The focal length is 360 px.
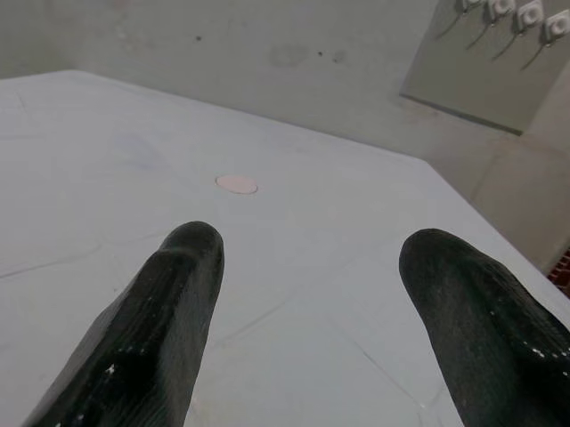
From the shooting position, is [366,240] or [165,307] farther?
[366,240]

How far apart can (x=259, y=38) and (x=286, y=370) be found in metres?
0.78

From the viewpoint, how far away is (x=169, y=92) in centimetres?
84.8

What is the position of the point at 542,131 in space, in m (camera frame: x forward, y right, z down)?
(0.818, 0.581, -0.185)

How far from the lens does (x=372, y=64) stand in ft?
2.65

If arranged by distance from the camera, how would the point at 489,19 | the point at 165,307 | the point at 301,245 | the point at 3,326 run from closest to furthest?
the point at 165,307 < the point at 3,326 < the point at 301,245 < the point at 489,19

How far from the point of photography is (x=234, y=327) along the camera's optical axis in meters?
0.23

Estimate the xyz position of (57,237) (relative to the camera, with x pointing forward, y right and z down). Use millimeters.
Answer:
(253, -163, 17)

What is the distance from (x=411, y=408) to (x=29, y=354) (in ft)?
0.66

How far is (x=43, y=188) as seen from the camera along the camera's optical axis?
1.011 feet

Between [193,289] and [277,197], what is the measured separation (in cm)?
35.1

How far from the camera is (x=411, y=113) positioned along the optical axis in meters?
0.83

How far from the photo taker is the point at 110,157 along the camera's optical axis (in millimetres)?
401

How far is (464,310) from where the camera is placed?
74 millimetres

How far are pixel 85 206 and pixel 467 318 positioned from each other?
30.6cm

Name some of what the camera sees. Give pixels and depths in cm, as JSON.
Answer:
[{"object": "small pale pink disc", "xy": [235, 183], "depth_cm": 42.5}]

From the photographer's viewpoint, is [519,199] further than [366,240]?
Yes

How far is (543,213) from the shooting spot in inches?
35.14
